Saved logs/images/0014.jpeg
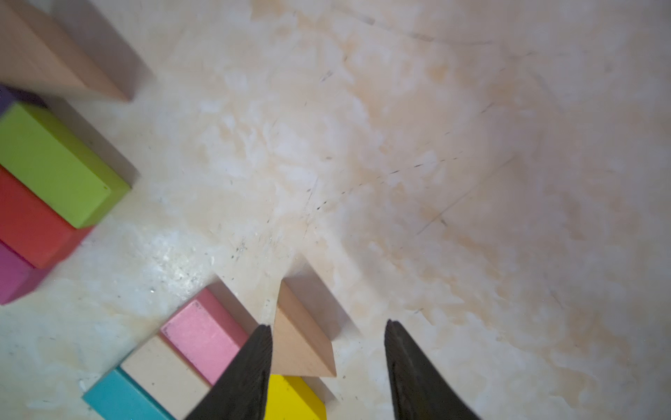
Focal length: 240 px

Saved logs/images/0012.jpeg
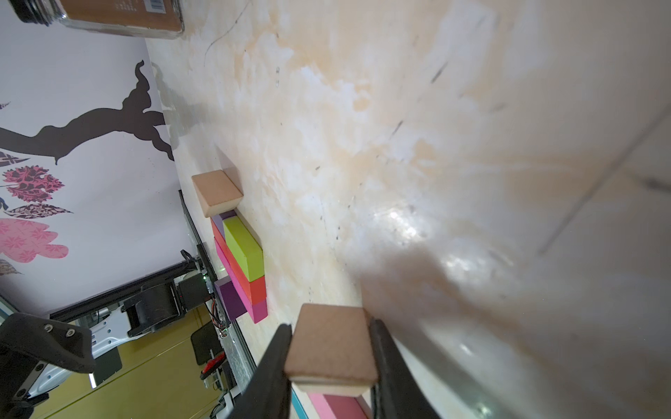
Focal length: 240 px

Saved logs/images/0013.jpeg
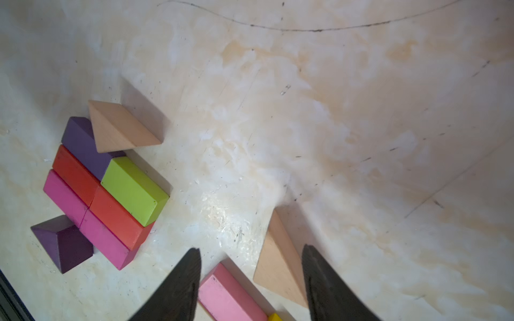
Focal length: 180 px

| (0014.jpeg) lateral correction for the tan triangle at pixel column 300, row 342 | left |
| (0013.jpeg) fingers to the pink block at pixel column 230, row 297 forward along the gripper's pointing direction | 2.1 centimetres |
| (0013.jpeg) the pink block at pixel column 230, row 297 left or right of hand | left |
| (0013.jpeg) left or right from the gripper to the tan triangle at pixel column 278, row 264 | right |
